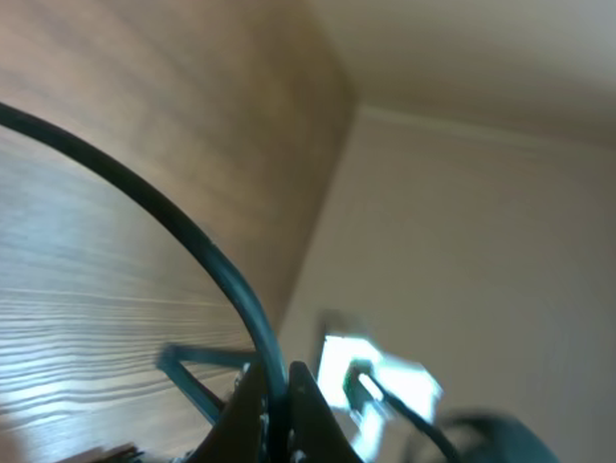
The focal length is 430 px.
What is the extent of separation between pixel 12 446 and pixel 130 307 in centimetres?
18.1

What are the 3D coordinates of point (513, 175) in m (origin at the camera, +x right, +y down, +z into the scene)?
(0.399, -0.109, 0.859)

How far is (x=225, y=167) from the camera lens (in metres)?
0.61

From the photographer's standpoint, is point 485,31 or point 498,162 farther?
point 498,162

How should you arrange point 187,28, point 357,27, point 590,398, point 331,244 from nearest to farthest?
1. point 187,28
2. point 357,27
3. point 590,398
4. point 331,244

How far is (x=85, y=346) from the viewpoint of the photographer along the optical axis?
1.544 ft

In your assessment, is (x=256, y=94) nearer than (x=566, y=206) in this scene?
Yes

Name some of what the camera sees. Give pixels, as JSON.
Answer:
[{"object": "cable", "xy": [123, 177]}]

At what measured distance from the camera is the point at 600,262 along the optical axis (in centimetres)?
78.8

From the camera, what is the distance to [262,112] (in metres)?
0.65

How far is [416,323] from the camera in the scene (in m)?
0.87

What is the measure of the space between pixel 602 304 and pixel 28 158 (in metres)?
0.89

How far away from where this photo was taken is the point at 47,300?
0.41 metres

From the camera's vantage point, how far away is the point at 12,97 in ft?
1.07

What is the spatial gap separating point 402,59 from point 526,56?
199 millimetres

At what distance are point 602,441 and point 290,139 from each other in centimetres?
73.0

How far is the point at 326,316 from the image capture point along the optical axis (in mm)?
930

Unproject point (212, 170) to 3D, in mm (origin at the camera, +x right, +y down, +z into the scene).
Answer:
(-131, -83, 581)
